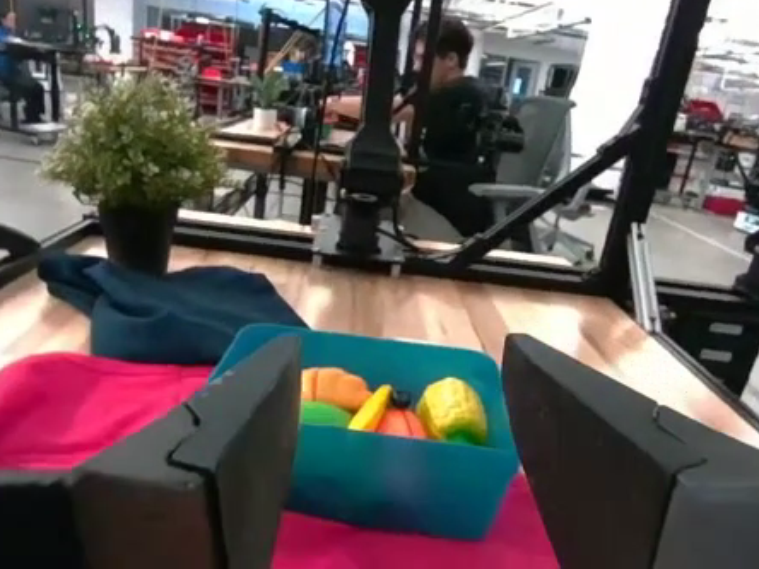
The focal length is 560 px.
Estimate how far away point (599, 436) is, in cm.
7.2
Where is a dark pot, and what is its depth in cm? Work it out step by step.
Pixel: (137, 228)
Opposite edges: (105, 240), (171, 240)
Span in pixels = 171 - 105 = 66 px
True span: about 7.1 cm
Depth = focal length * true span / span in pixels = 560 * 7.1 / 66 = 60.2 cm
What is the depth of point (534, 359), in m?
0.09
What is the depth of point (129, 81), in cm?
57.4
